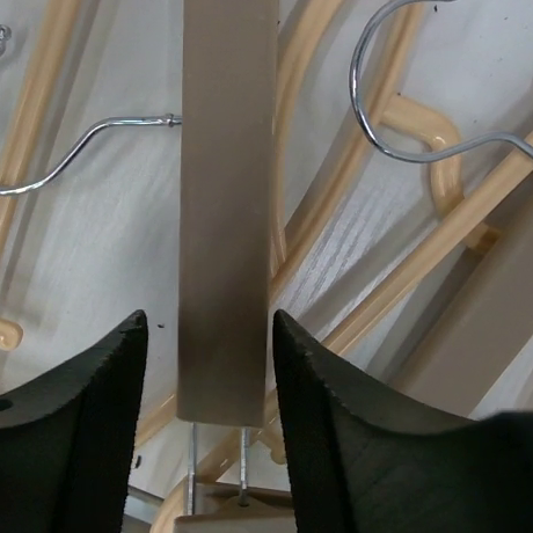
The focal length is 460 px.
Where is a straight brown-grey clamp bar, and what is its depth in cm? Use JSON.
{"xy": [232, 12], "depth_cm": 12.6}
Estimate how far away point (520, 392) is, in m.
0.174
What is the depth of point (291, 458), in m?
0.113
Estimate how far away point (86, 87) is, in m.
0.154
